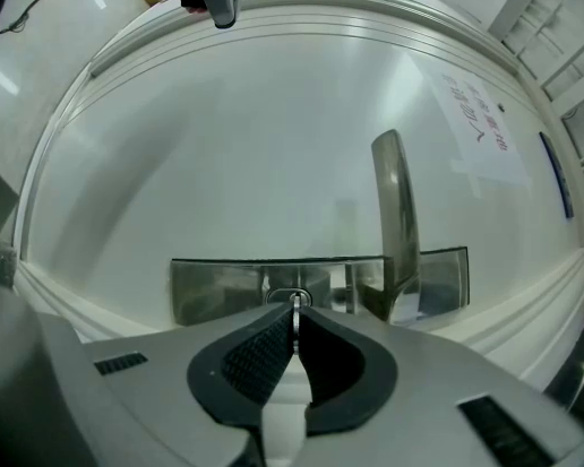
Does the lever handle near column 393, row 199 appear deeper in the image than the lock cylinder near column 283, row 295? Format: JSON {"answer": false}
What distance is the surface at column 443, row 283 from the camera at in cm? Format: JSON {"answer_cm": 14.2}
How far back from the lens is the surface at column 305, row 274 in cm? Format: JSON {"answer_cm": 15.3}
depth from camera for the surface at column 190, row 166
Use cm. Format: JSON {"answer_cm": 18.4}
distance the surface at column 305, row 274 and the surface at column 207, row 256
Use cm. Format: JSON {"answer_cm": 10.0}
